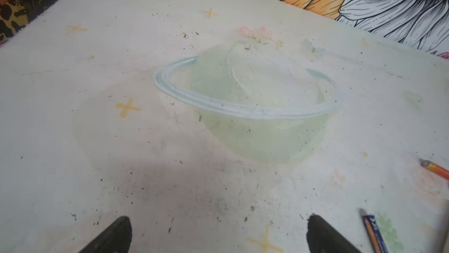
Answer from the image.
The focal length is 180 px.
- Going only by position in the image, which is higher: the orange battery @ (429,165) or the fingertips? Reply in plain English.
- In the image, the orange battery @ (429,165) appears higher than the fingertips.
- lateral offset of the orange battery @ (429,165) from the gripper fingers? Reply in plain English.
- The lateral move that lines the hand up with the orange battery @ (429,165) is 278 mm to the right.
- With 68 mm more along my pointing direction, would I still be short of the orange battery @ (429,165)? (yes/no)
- Yes
